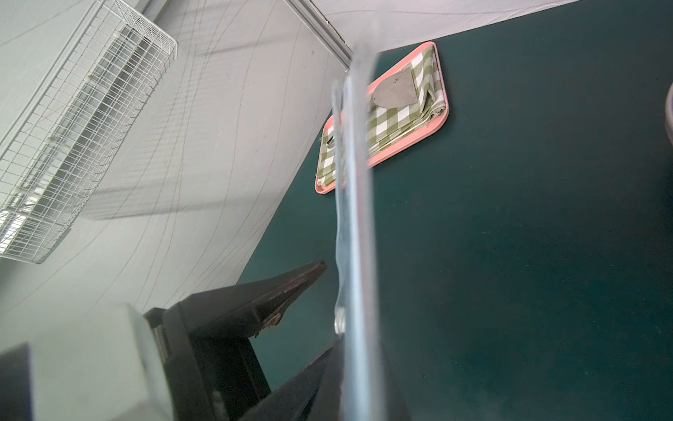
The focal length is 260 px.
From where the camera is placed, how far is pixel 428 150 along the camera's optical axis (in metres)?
0.401

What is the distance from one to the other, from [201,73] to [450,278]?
592mm

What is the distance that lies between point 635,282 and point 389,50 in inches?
24.14

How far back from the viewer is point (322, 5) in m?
0.625

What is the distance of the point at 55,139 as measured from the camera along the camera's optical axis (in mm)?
462

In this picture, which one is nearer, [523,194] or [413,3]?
[523,194]

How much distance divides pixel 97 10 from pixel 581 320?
738 millimetres

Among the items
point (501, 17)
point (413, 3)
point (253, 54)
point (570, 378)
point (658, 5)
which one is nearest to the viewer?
point (570, 378)

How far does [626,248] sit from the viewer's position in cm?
20.2

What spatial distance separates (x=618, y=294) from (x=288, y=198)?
0.595 metres

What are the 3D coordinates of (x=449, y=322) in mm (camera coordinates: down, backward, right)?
(111, -278, 122)

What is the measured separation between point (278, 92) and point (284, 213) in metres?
0.274

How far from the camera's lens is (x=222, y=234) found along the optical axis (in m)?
0.665

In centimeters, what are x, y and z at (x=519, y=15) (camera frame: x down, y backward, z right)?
(-28.8, -39.9, 29.1)

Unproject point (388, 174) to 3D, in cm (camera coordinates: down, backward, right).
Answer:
(-5.7, -44.4, 9.0)

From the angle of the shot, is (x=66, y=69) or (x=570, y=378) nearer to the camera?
(x=570, y=378)

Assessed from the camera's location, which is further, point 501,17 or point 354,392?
point 501,17

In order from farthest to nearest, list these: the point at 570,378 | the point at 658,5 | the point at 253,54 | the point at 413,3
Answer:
the point at 253,54, the point at 413,3, the point at 658,5, the point at 570,378

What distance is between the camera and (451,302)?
28.6cm

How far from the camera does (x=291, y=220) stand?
0.620 metres

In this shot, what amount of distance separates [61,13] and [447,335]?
698 millimetres

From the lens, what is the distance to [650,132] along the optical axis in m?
0.219

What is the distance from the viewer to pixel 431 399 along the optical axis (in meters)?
0.262
